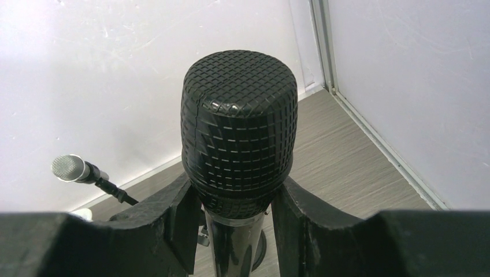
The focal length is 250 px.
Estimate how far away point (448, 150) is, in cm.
38.6
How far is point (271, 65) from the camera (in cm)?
8.6
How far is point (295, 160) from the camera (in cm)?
60.4
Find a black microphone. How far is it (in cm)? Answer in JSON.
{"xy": [238, 108], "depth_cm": 7.1}
